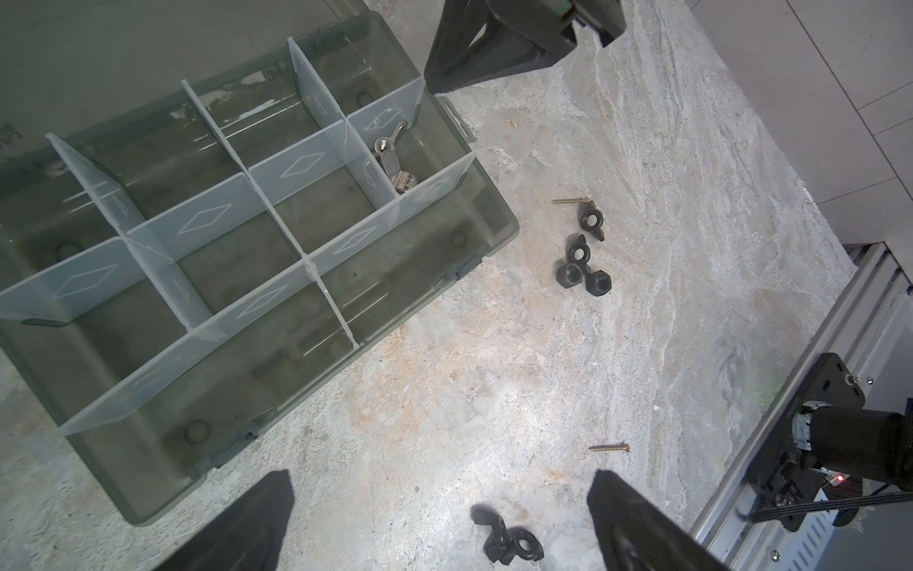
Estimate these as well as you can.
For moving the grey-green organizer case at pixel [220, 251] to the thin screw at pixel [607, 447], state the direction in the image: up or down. Down
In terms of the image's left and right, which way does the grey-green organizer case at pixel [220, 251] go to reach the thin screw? Right
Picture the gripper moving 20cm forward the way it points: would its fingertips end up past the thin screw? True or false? True
